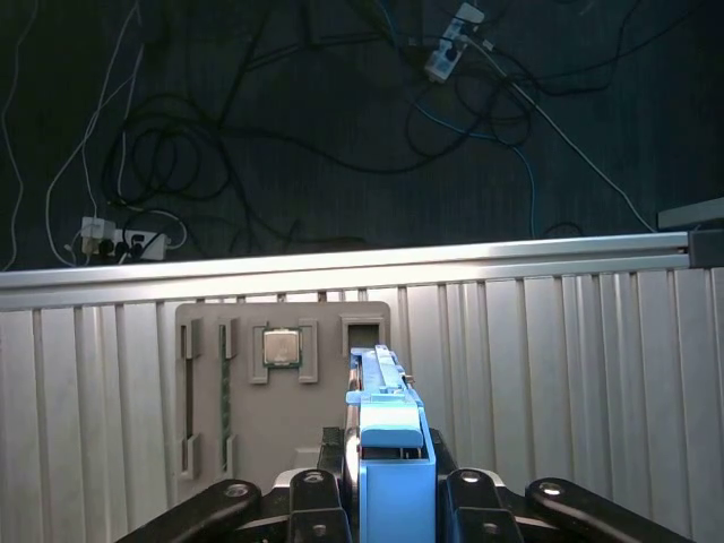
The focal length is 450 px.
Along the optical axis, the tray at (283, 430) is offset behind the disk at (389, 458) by 0.310 metres.
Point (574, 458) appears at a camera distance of 0.444 metres.
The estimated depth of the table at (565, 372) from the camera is 0.447 metres.
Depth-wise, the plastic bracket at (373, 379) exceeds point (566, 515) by 0.061 metres.
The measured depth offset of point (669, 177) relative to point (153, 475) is 0.862 metres.
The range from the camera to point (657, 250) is 0.453 metres.
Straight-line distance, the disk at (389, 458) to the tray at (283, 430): 0.336 metres.
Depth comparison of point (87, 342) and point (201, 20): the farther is point (201, 20).
